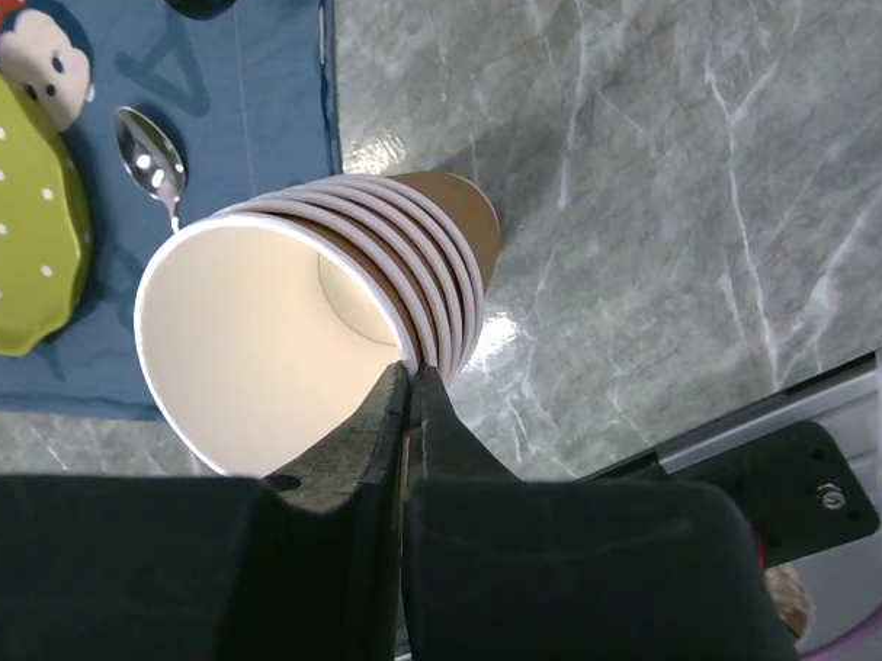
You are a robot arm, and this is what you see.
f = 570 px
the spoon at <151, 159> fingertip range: 24.0 cm.
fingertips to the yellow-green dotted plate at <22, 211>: 32.6 cm.
